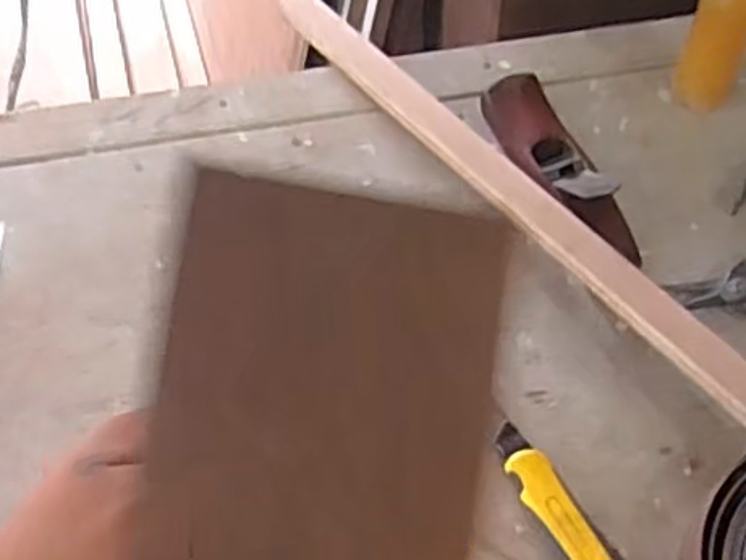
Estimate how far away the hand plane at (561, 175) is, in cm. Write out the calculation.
Endpoints: (500, 79), (639, 267)
Real size ≈ 18.5 cm
Size in pixels = sqrt((639 - 500)^2 + (267 - 79)^2) = 234 px
Focal length ≈ 940 px
Distance = focal length * real size / size in pixels = 940 * 18.5 / 234 = 74.3 cm
